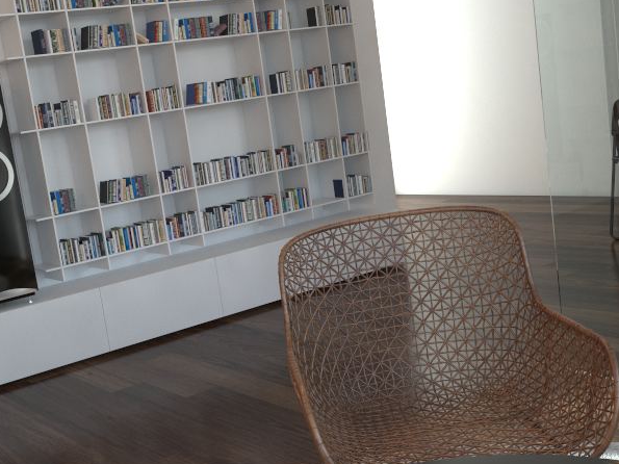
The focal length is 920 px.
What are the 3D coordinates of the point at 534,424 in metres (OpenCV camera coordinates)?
(0.55, 0.47, 2.30)

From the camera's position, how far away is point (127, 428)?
10.6ft

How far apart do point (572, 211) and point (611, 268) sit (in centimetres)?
22

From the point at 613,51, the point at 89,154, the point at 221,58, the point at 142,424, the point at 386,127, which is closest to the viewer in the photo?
the point at 613,51

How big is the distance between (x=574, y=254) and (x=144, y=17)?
2564mm

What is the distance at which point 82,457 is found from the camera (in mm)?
2992

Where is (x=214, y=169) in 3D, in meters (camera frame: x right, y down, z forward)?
(-0.49, -0.32, 4.71)

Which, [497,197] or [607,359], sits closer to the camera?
[607,359]

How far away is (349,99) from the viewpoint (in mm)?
5363

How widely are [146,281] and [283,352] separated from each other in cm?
81

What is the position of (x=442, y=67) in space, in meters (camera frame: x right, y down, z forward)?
(1.10, -1.38, 7.81)

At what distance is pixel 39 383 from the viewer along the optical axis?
12.8ft

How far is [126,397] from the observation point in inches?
140

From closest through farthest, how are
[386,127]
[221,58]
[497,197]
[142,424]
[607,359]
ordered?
[607,359] → [142,424] → [221,58] → [386,127] → [497,197]

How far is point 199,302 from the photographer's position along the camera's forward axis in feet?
14.8

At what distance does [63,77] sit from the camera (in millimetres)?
4290

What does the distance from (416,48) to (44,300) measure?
15.9 feet

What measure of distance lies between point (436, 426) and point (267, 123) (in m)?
2.76

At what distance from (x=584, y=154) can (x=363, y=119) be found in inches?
93.2

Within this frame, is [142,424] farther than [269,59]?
No

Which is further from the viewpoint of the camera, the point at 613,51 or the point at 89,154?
the point at 89,154

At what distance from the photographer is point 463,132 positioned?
7.78 m

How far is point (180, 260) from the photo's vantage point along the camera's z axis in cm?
459
